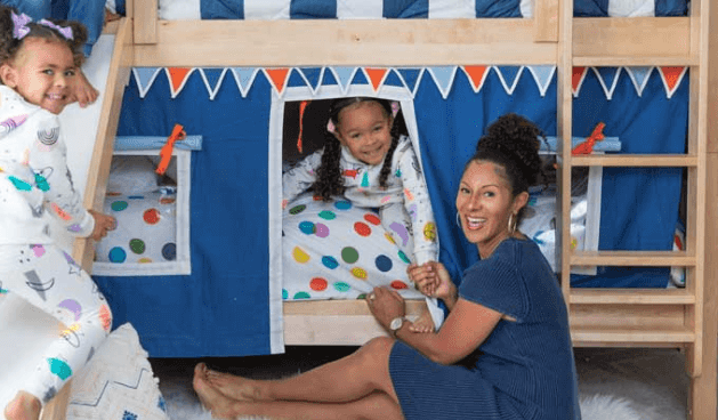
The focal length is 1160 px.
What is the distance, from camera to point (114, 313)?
3067 millimetres

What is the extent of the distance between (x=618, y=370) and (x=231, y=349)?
1.28 meters

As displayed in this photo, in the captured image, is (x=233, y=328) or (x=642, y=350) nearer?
(x=233, y=328)

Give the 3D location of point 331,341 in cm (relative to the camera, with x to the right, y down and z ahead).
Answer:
(-7, 35, 311)

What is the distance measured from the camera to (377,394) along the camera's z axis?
9.48 ft

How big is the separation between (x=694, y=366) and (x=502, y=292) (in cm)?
78

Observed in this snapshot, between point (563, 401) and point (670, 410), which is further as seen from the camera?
point (670, 410)

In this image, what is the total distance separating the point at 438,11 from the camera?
10.1 feet

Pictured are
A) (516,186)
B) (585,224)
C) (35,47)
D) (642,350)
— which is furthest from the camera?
(642,350)

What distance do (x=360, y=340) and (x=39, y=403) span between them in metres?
1.11

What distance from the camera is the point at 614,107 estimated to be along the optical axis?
3.19m

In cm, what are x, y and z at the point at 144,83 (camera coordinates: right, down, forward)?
(-57, -34, 306)

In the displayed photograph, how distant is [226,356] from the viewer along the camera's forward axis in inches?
134

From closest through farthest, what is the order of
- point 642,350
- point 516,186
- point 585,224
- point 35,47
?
point 35,47, point 516,186, point 585,224, point 642,350

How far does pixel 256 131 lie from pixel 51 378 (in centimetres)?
109

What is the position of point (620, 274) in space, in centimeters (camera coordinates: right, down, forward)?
(70, 17, 322)

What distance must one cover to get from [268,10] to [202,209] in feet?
1.83

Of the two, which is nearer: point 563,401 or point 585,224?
point 563,401

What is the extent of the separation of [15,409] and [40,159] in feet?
1.59

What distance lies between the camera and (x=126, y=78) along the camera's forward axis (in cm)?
300

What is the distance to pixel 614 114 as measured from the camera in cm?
319

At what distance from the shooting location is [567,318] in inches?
111

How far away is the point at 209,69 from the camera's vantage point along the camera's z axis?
3.07m
